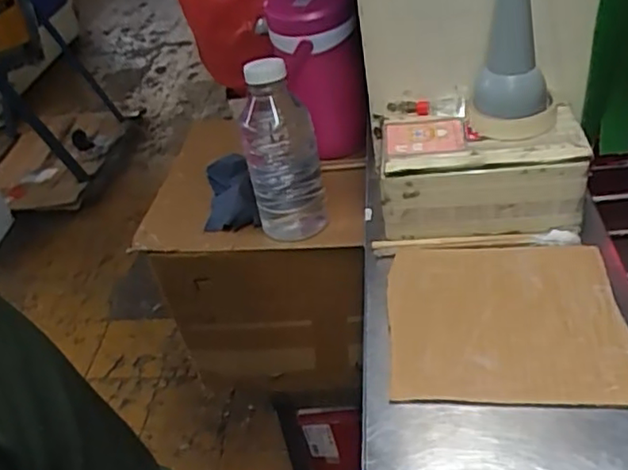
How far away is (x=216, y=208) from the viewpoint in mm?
908

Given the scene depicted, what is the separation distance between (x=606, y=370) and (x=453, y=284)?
14.9 cm

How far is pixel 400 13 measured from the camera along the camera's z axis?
812 millimetres

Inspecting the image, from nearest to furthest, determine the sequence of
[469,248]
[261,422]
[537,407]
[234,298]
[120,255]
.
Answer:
1. [537,407]
2. [469,248]
3. [234,298]
4. [261,422]
5. [120,255]

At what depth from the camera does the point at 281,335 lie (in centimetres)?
90.3

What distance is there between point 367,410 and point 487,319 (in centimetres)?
13.0

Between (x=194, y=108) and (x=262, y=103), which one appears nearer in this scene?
(x=262, y=103)

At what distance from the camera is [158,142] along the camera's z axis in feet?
8.632

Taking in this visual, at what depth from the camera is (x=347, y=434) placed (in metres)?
1.098

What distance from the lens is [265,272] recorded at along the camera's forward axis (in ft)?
2.707

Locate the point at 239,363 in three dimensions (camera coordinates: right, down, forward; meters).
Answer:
(-0.112, 0.195, 0.951)

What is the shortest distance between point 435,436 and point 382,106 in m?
0.363

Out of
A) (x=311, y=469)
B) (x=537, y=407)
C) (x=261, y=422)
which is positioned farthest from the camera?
(x=261, y=422)

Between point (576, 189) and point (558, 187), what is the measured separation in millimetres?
16

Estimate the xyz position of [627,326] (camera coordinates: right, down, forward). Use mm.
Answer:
(259, 75, 519)

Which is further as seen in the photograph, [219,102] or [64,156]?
[219,102]

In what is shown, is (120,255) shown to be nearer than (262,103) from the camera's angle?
No

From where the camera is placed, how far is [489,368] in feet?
1.642

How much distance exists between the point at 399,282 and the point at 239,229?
1.002ft

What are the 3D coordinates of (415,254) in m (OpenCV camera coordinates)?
(0.102, 0.019, 0.627)

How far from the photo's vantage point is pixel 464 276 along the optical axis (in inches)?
22.97

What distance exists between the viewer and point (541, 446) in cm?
44.9

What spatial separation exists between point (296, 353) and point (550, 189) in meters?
0.467
